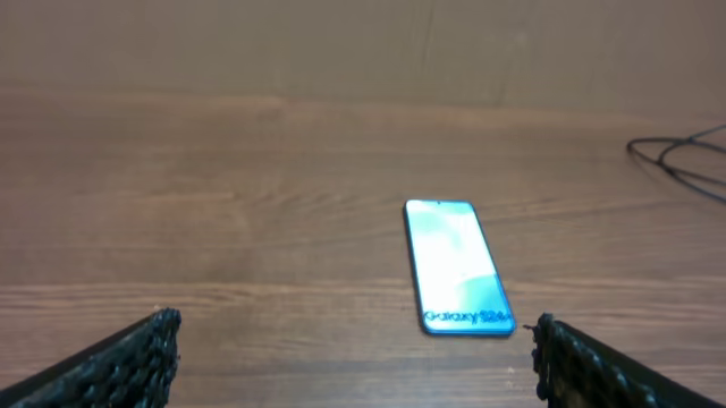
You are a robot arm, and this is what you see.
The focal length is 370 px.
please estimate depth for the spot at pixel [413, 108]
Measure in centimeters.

59.5 centimeters

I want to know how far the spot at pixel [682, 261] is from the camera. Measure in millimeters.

374 millimeters

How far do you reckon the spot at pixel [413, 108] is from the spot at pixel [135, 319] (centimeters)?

47.3 centimeters

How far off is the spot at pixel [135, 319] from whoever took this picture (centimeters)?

27.8 centimeters

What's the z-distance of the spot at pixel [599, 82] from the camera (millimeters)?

625 millimeters

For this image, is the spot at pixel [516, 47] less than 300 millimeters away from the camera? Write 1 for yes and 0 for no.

0

